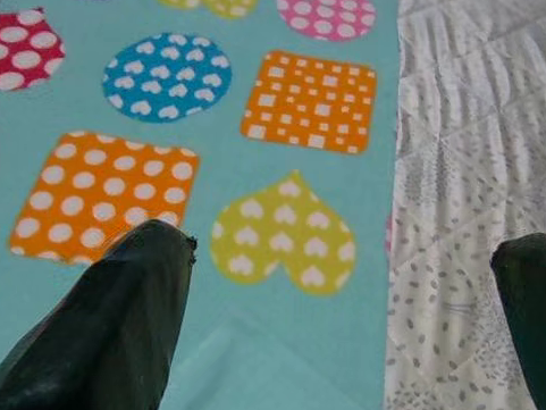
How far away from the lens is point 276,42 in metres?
0.56

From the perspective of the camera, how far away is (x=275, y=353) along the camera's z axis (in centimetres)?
34.5

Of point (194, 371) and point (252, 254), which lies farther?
point (252, 254)

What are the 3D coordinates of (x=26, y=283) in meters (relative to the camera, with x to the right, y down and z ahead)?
(-0.190, 0.061, 0.372)

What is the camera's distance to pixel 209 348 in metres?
0.34

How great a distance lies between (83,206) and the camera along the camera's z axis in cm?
41.5

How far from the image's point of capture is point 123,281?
0.234 feet

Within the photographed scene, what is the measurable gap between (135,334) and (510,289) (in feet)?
0.24

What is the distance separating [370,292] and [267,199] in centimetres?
12.7

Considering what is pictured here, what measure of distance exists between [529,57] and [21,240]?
607 mm

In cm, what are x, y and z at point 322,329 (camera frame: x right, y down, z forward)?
(3.9, 9.9, 35.9)

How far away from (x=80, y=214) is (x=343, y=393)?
26.4 cm

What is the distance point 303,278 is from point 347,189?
106 millimetres

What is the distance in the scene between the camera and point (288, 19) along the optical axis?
0.58 metres

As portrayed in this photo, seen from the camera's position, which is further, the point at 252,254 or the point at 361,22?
the point at 361,22

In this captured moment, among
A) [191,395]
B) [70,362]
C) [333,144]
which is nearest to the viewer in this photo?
[70,362]

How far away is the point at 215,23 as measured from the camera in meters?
0.57

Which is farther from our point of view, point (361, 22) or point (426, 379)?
point (361, 22)

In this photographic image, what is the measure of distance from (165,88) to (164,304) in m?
0.45

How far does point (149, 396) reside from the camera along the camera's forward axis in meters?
0.08

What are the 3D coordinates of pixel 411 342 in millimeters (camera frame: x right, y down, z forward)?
(112, 111, 362)

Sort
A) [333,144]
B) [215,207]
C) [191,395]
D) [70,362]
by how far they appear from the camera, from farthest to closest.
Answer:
1. [333,144]
2. [215,207]
3. [191,395]
4. [70,362]

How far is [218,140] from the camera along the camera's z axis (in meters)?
0.47
